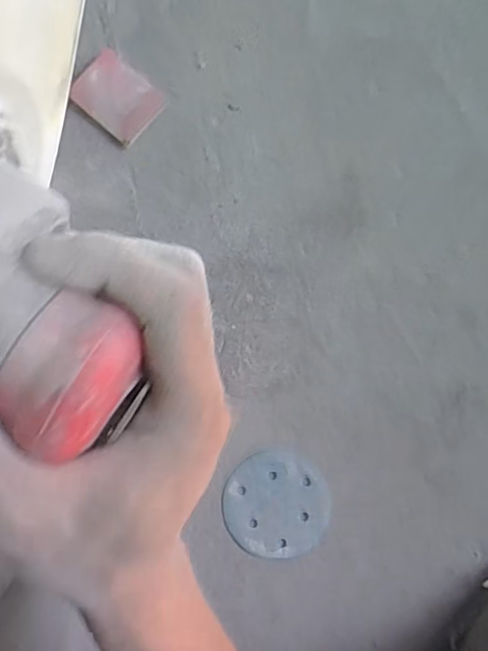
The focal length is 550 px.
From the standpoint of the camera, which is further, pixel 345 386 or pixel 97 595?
pixel 345 386

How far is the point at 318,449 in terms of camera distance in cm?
59.8

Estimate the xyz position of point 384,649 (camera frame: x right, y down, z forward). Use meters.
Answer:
(0.149, 0.344, 0.546)

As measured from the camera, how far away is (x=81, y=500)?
161 millimetres

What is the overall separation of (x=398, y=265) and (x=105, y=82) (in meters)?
0.40

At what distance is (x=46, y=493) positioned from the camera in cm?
15.8

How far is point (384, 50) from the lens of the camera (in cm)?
67.8

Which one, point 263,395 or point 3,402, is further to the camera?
point 263,395

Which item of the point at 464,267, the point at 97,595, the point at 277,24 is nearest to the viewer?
the point at 97,595

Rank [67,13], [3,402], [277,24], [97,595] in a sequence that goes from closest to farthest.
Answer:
[3,402], [97,595], [67,13], [277,24]

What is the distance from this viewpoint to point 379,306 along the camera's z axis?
62.4 centimetres

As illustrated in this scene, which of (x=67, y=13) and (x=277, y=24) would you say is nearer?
(x=67, y=13)

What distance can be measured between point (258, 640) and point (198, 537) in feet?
0.41

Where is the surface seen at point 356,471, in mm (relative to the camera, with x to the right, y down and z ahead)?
(123, 160, 590)

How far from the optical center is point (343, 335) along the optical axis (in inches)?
24.57

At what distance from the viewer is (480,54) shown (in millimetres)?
670

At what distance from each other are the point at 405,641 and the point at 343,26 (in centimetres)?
68.2

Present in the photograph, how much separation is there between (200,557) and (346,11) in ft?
2.08

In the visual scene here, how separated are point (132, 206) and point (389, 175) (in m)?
0.29

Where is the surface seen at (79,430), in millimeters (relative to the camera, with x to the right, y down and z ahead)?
(-47, 30, 156)

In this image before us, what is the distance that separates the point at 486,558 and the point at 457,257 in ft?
1.07

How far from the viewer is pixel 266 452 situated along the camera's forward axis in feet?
1.97

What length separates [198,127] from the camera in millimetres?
678
